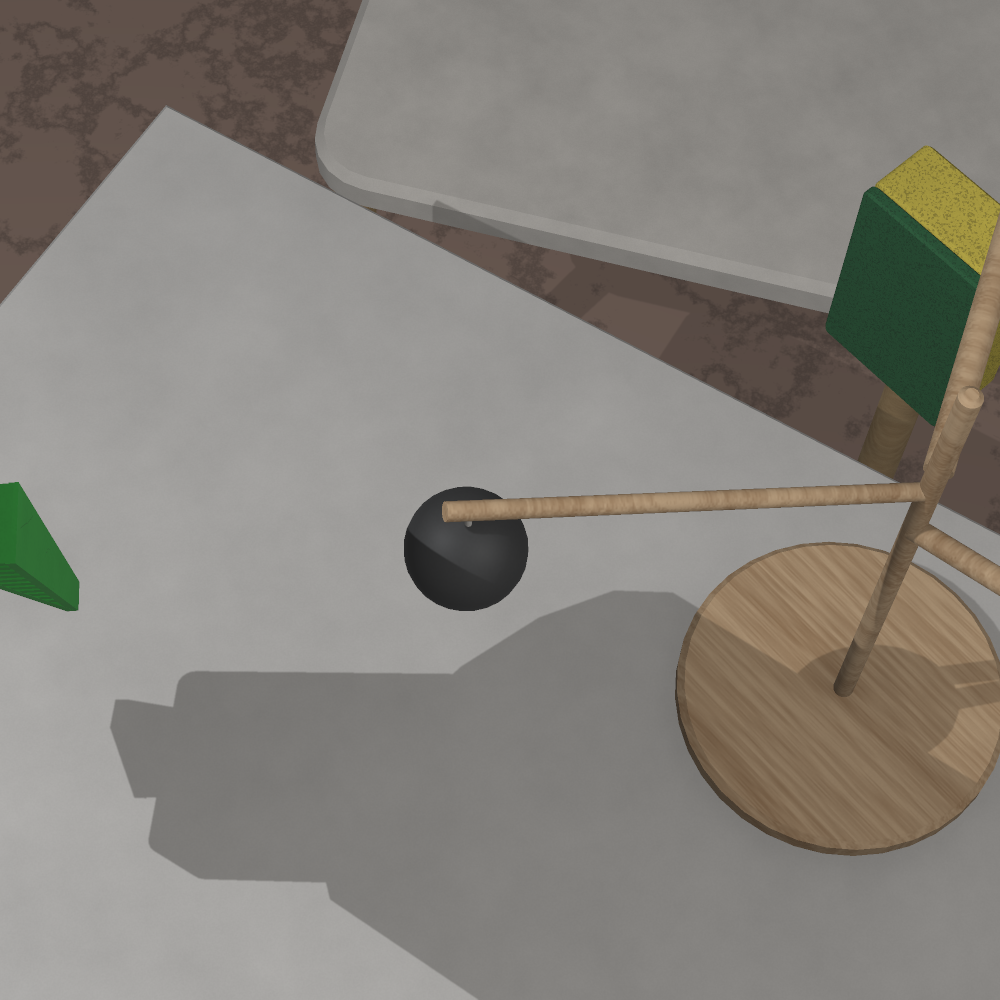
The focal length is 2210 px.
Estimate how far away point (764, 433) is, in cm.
101.8
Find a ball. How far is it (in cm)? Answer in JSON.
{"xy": [464, 554], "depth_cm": 73.6}
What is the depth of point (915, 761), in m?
0.93
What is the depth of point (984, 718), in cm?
94.1
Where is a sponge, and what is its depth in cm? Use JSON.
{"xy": [915, 278], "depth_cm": 87.9}
